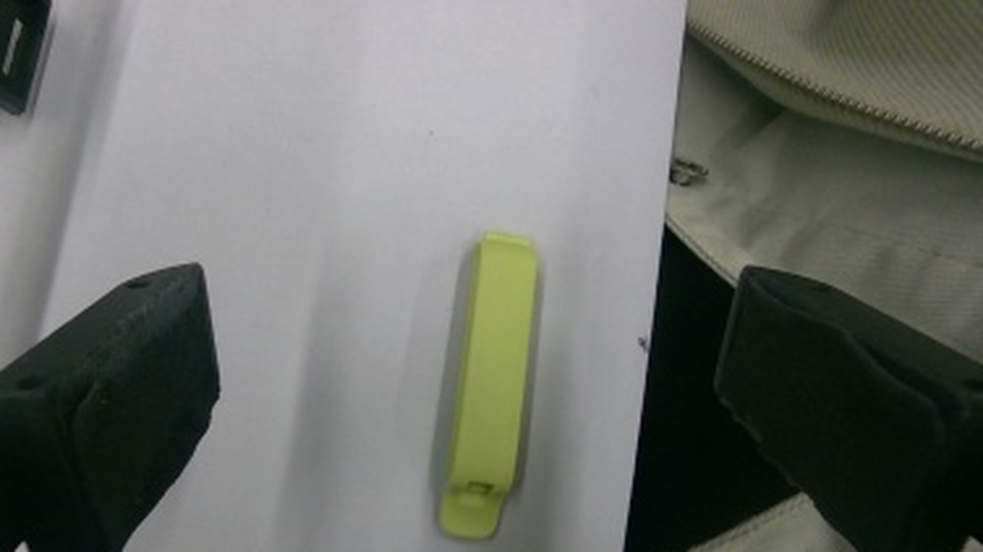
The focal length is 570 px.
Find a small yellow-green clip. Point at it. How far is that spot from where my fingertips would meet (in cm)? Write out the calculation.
Where the fingertips would meet: at (479, 324), depth ≈ 11.2 cm
Small yellow-green clip: at (490, 380), depth ≈ 12.4 cm
Ahead = object depth − fingertip depth = 12.4 − 11.2 = 1.2 cm
Right of the fingertips ≈ 0.3 cm
Down from the fingertips ≈ 1.3 cm
Distance = √(ahead² + right² + down²) = √(1.2² + 0.3² + 1.3²) = 1.8 cm
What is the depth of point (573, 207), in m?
0.139
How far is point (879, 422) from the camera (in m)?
0.067
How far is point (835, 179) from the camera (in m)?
0.184
